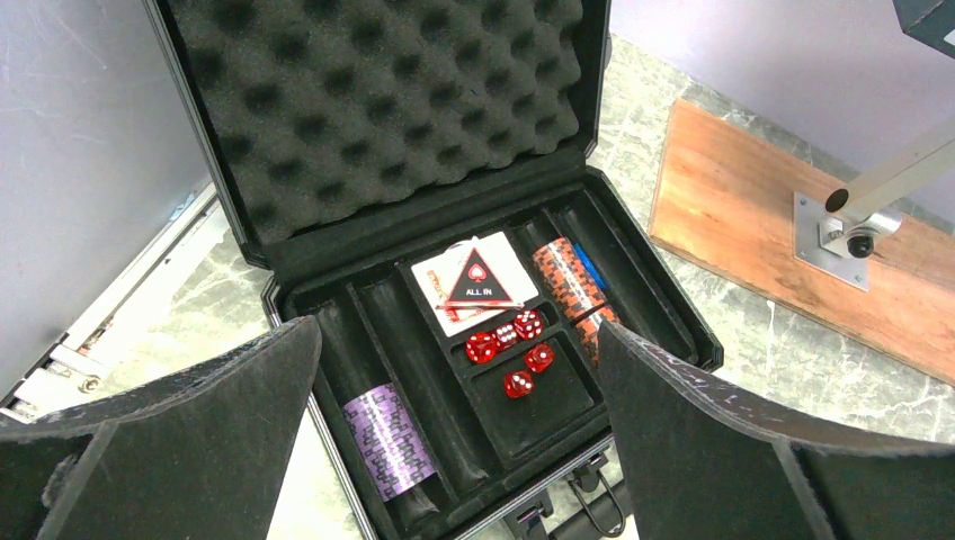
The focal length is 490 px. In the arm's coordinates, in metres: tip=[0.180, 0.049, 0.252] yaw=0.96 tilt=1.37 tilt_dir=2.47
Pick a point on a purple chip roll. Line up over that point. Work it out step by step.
Purple chip roll: at (389, 443)
Spot straight below the gripper: (381, 431)
Error right in the image ~ 0.005 m
Error up in the image ~ -0.007 m
Image right, in the arm's axes = (cos(yaw), sin(yaw)) = (cos(0.96), sin(0.96)) = (0.574, 0.819)
Image up, in the arm's axes = (-sin(yaw), cos(yaw)) = (-0.819, 0.574)
Move = error right * image right + error up * image up = 0.005 * (0.574, 0.819) + (-0.007) * (-0.819, 0.574) = (0.009, 0.000) m
Target = tip + move = (0.180, 0.049) + (0.009, 0.000) = (0.189, 0.049) m
Length of the move = sqrt(0.009**2 + 0.000**2) = 0.009 m
Already lined up (within 0.02 m)? 0.009 < 0.02, so yes
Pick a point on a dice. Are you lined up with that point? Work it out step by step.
Dice: at (528, 323)
Spot straight below the gripper: (381, 431)
Error right in the image ~ 0.113 m
Error up in the image ~ 0.094 m
Image right, in the arm's axes = (cos(yaw), sin(yaw)) = (cos(0.96), sin(0.96)) = (0.574, 0.819)
Image up, in the arm's axes = (-sin(yaw), cos(yaw)) = (-0.819, 0.574)
Move = error right * image right + error up * image up = 0.113 * (0.574, 0.819) + 0.094 * (-0.819, 0.574) = (-0.012, 0.147) m
Target = tip + move = (0.180, 0.049) + (-0.012, 0.147) = (0.168, 0.196) m
Length of the move = sqrt((-0.012)**2 + 0.147**2) = 0.147 m
Lined up (within 0.02 m)? 0.147 >= 0.02, so no
